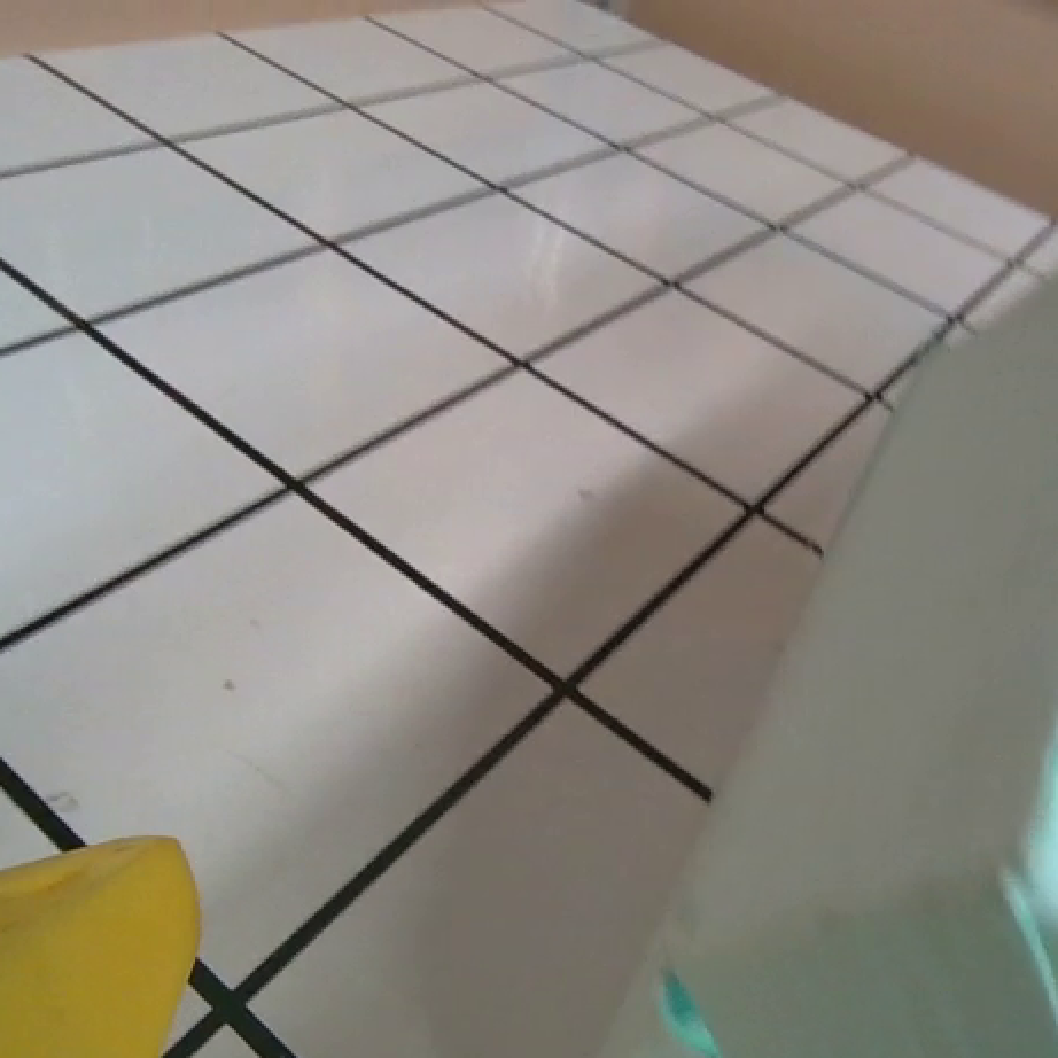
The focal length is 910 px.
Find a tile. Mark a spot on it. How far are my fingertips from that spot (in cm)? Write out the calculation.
Where the fingertips would meet: at (645, 886), depth ≈ 9.4 cm
Tile: at (476, 974), depth ≈ 17.7 cm
Ahead = object depth − fingertip depth = 17.7 − 9.4 = 8.3 cm
Right of the fingertips ≈ -3.2 cm
Down from the fingertips ≈ 4.8 cm
Straight-line distance = √(ahead² + right² + down²) = √(8.3² + (-3.2)² + 4.8²) = 10.1 cm
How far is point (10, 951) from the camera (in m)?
0.07
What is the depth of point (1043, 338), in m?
0.15
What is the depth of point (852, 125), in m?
0.65
